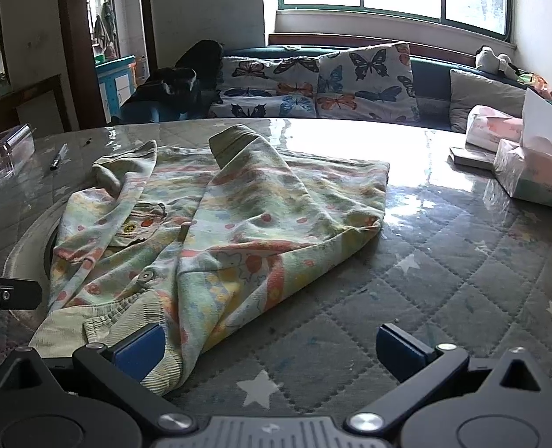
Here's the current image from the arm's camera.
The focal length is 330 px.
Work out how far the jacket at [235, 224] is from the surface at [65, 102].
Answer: ~279.7cm
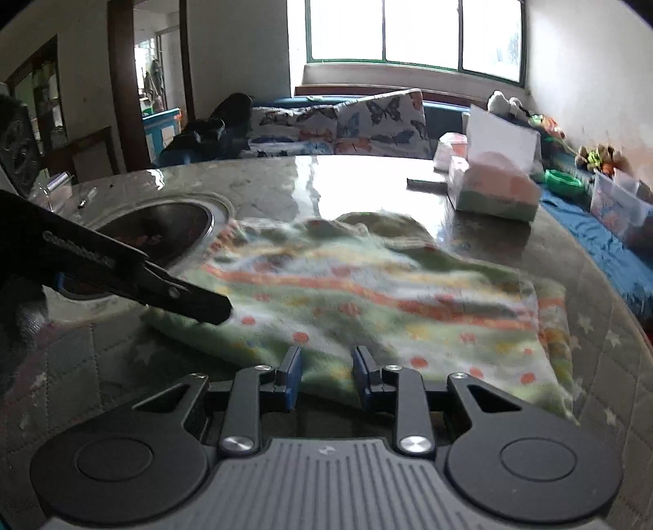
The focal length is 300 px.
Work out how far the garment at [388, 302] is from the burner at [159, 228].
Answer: ~32.4cm
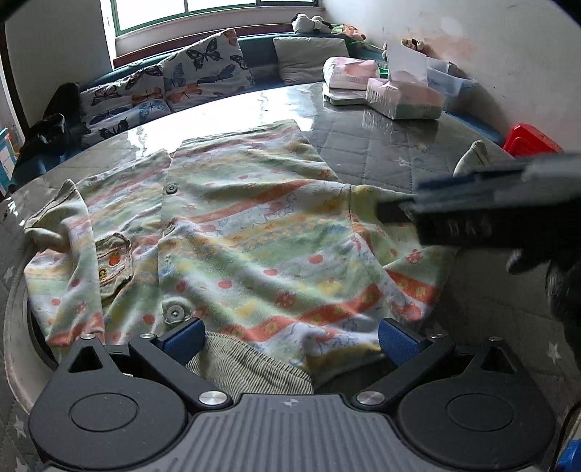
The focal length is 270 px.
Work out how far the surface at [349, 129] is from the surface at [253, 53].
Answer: ~172.9cm
